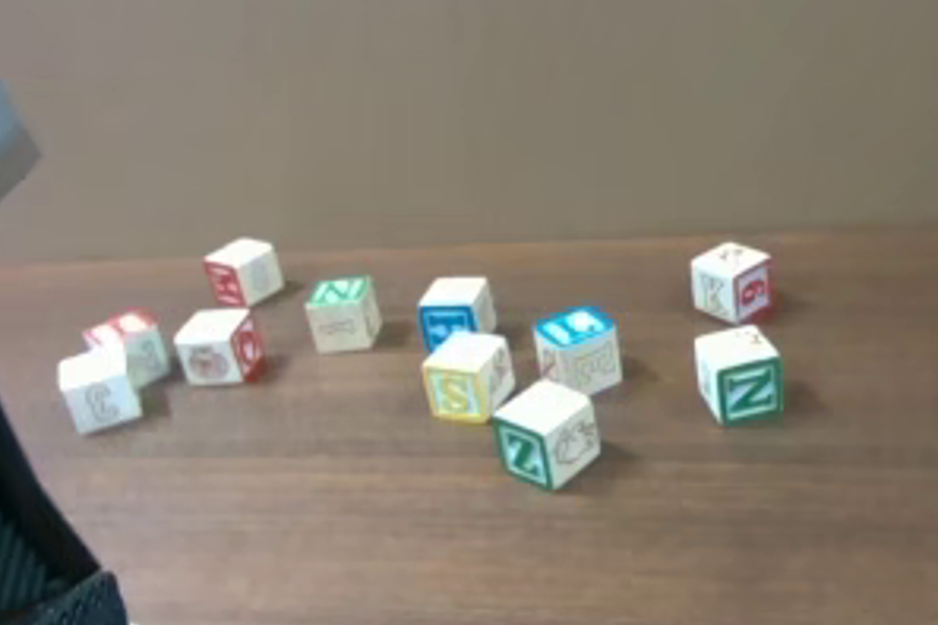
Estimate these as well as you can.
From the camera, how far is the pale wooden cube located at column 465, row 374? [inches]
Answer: 18.2
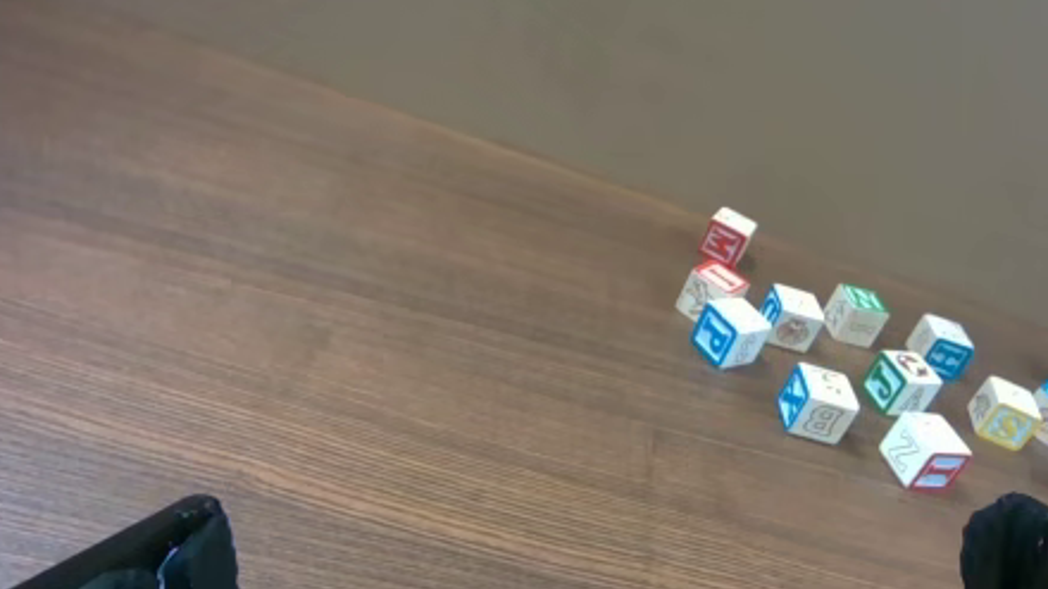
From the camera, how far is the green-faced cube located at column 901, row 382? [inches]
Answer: 18.4
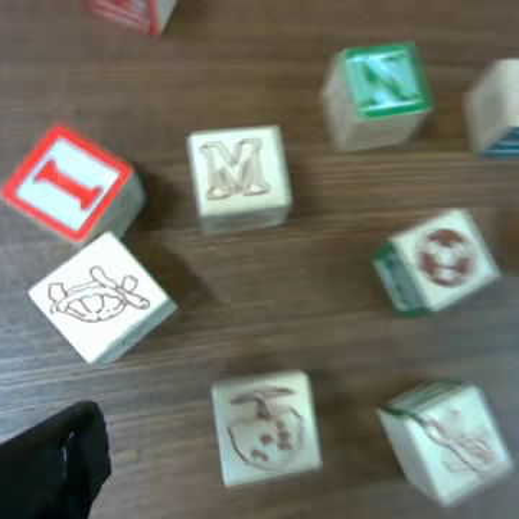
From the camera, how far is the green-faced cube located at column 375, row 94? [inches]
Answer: 7.0
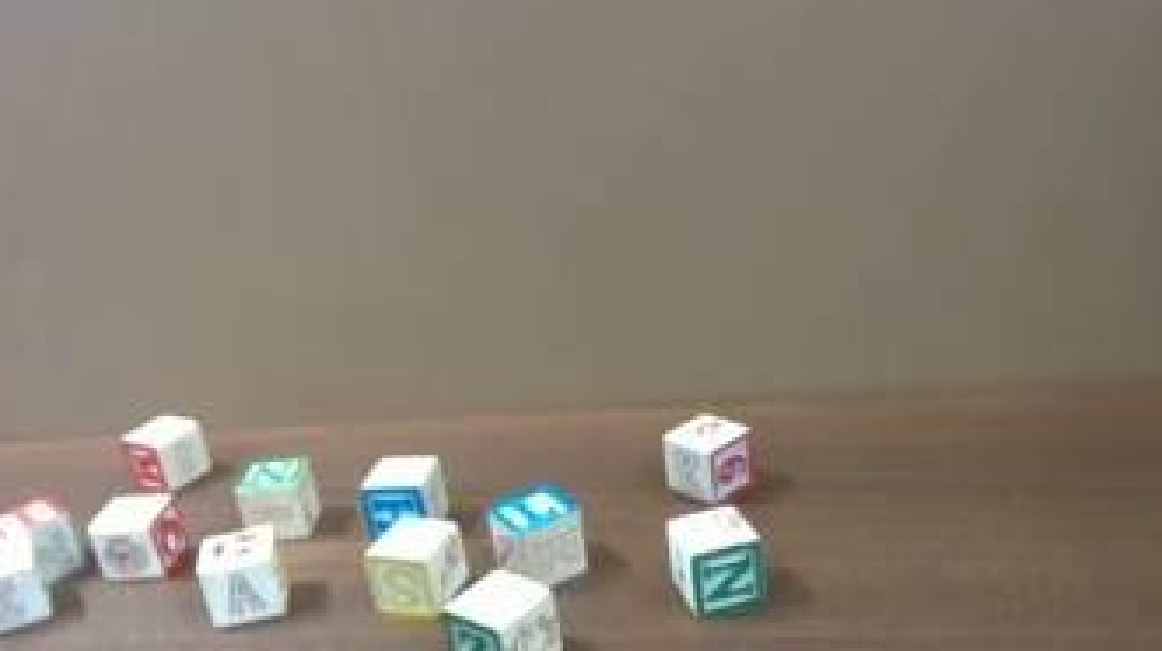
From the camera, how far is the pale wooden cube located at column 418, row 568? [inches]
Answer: 18.2
